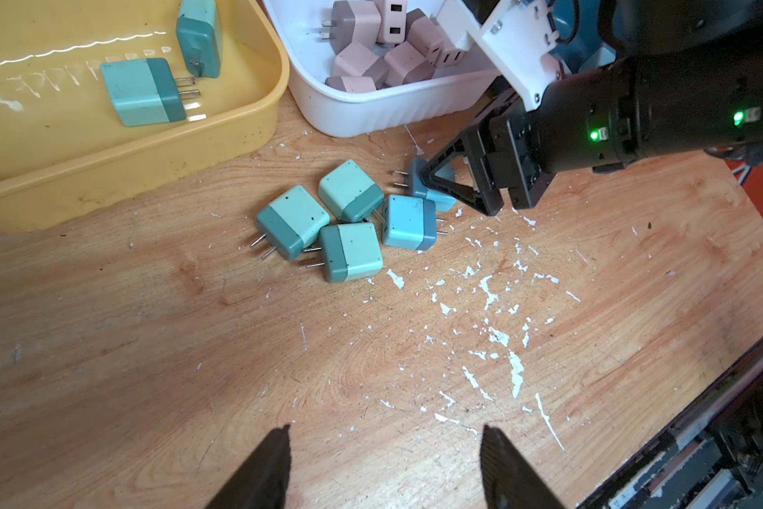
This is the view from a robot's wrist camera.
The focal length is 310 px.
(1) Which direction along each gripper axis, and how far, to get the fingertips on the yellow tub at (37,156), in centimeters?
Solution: Left: 25.3cm, then up: 5.1cm, then forward: 17.6cm
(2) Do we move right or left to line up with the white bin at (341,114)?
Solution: Left
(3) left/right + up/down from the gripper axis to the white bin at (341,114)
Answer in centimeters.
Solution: Left: 3.5cm, then up: 7.5cm
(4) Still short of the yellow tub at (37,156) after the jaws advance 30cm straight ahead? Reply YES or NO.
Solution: NO
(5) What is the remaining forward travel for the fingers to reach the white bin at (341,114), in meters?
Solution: 0.236m
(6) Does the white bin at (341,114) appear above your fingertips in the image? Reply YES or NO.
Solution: YES
